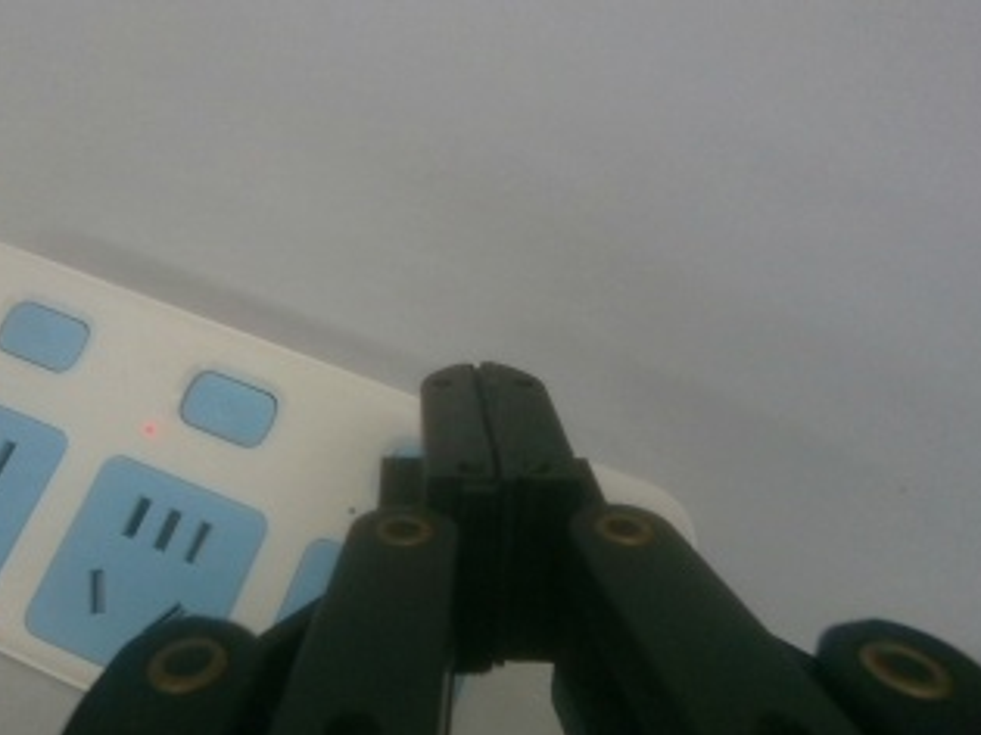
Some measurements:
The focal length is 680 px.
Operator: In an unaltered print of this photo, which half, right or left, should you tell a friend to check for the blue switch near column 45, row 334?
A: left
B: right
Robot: A
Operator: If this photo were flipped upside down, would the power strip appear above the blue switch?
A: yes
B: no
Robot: A
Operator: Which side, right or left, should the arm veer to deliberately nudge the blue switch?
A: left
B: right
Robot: A
